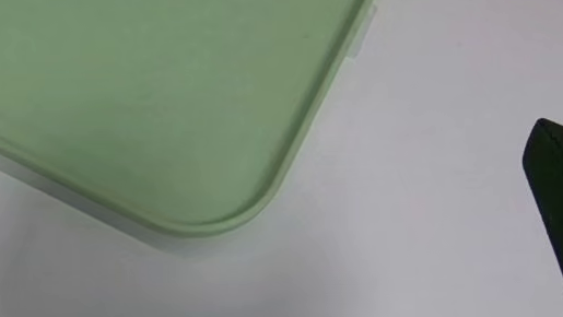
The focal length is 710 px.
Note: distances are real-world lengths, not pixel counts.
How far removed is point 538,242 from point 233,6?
0.155 metres

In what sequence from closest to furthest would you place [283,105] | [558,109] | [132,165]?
[132,165] → [283,105] → [558,109]

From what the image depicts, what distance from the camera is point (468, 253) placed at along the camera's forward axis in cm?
27.4

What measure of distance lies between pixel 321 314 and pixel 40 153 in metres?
0.121

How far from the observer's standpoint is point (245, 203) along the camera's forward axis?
0.880 ft

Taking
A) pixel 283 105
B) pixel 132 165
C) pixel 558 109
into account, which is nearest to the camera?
pixel 132 165

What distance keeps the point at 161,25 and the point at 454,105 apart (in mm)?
126

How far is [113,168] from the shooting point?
26.6cm

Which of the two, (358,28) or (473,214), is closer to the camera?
(473,214)

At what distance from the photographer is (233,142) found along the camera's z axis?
0.278 meters

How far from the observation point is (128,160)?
268 mm

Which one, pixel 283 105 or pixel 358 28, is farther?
pixel 358 28

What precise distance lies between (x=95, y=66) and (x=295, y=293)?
12.1 centimetres

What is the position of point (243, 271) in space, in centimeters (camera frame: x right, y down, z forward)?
(-1.4, 4.1, 25.7)

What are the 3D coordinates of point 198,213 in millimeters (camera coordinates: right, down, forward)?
(-32, 21, 263)

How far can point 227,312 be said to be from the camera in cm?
25.0

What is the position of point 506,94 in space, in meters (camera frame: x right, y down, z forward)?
(0.092, -0.026, 0.309)

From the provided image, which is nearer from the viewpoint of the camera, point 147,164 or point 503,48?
point 147,164

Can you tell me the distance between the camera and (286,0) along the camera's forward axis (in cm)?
31.3

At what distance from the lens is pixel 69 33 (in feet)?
0.948

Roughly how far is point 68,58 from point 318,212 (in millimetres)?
119

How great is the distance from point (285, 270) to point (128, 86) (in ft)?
0.317

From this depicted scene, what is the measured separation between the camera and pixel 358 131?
29.1 centimetres
